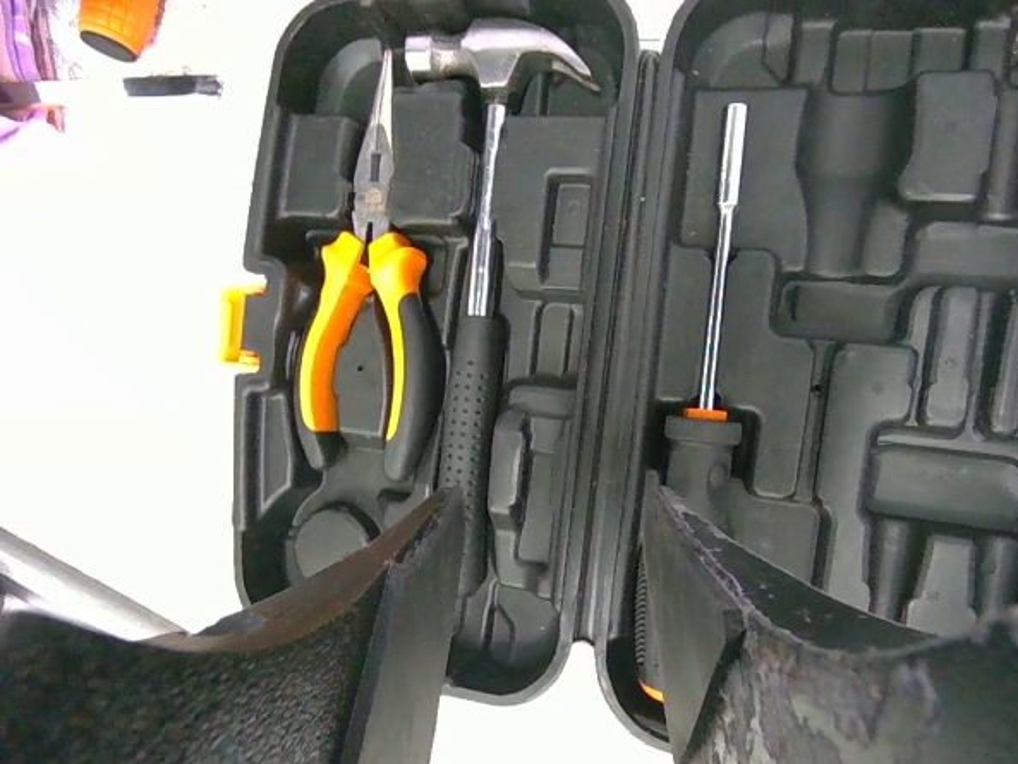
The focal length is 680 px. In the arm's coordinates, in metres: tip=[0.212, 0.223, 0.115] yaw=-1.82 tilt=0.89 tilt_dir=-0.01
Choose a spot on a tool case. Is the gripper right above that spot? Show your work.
Tool case: at (910, 344)
Spot straight below the gripper: (622, 472)
Gap right in the image ≈ 0.089 m
Gap up in the image ≈ 0.040 m
Image right, in the arm's axes = (cos(yaw), sin(yaw)) = (cos(-1.82), sin(-1.82)) = (-0.247, -0.969)
Image up, in the arm's axes = (-sin(yaw), cos(yaw)) = (0.969, -0.247)
Move = gap right · image right + gap up · image up = 0.089 · (-0.247, -0.969) + 0.040 · (0.969, -0.247) = (0.017, -0.096) m
Target = tip + move = (0.212, 0.223) + (0.017, -0.096) = (0.229, 0.127) m
Distance to move = √(0.017² + (-0.096)²) = 0.097 m
Lined up (within 0.02 m)? 0.097 ≥ 0.02, so no
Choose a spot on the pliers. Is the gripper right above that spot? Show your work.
Pliers: at (390, 273)
Spot straight below the gripper: (622, 472)
Gap right in the image ≈ -0.087 m
Gap up in the image ≈ 0.072 m
Image right, in the arm's axes = (cos(yaw), sin(yaw)) = (cos(-1.82), sin(-1.82)) = (-0.247, -0.969)
Image up, in the arm's axes = (-sin(yaw), cos(yaw)) = (0.969, -0.247)
Move = gap right · image right + gap up · image up = -0.087 · (-0.247, -0.969) + 0.072 · (0.969, -0.247) = (0.091, 0.067) m
Target = tip + move = (0.212, 0.223) + (0.091, 0.067) = (0.303, 0.290) m
Distance to move = √(0.091² + 0.067²) = 0.113 m
Lined up (within 0.02 m)? 0.113 ≥ 0.02, so no
